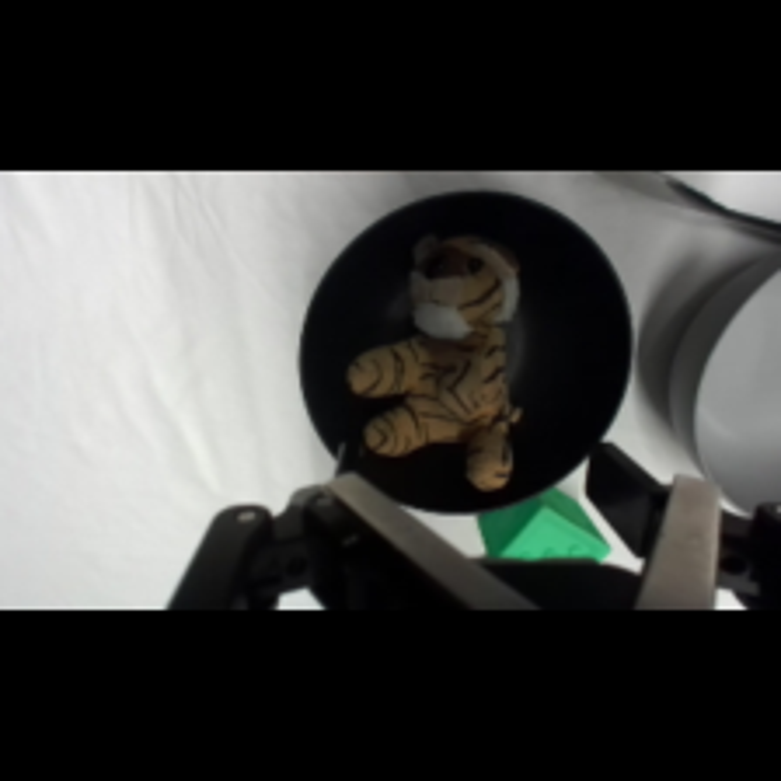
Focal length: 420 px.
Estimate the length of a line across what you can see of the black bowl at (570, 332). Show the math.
Actual size ≈ 17.1 cm
Edge pixels: (301, 352), (629, 352)
Apparent size = 629 − 301 = 328 px
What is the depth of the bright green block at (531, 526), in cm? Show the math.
Actual size ≈ 6.9 cm
Edge pixels: (482, 526), (590, 526)
Apparent size = 590 − 482 = 108 px
Distance from the camera = focal length × actual size ÷ apparent size = 420 × 6.9 ÷ 108 = 26.8 cm
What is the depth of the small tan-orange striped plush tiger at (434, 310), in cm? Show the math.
Actual size ≈ 11.1 cm
Edge pixels: (434, 238), (434, 441)
Apparent size = 441 − 238 = 203 px
Distance from the camera = focal length × actual size ÷ apparent size = 420 × 11.1 ÷ 203 = 23.0 cm
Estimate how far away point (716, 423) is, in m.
0.29
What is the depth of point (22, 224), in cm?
26.0
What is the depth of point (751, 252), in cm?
25.9
